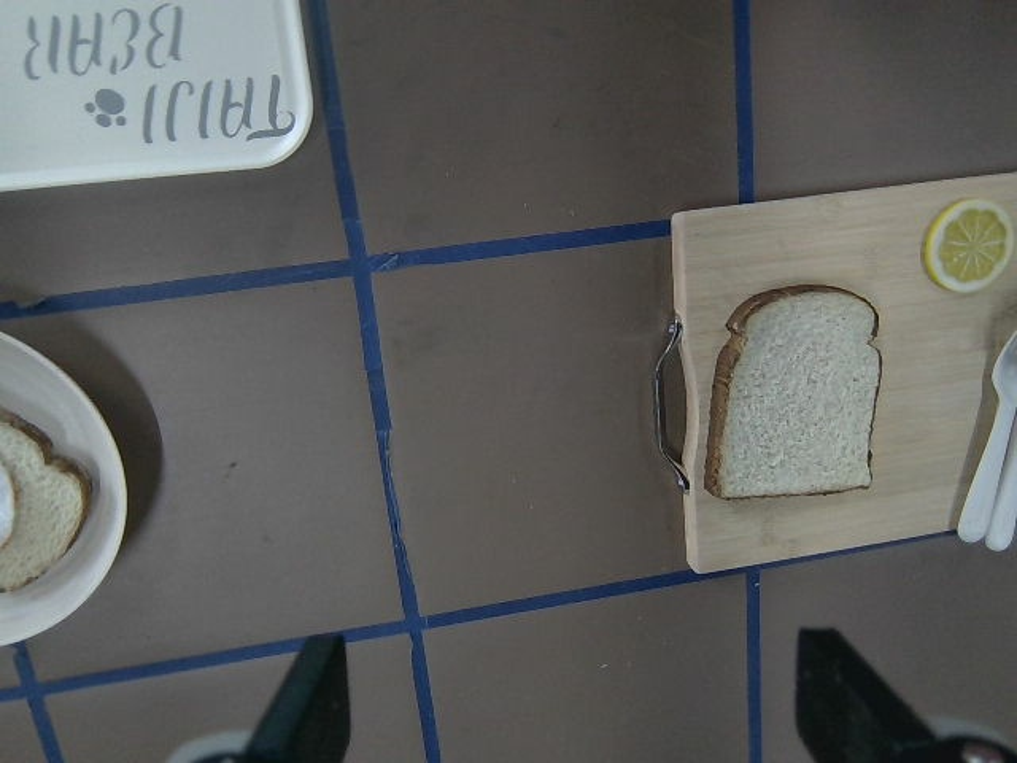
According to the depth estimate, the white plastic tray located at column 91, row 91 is 38.5 cm from the camera.
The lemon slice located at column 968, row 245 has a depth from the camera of 45.8 cm.
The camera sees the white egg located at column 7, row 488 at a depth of 40.8 cm.
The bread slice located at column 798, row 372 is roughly 10.6 cm across.
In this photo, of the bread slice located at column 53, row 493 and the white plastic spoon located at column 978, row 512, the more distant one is the white plastic spoon.
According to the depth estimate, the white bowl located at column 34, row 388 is 41.1 cm from the camera.
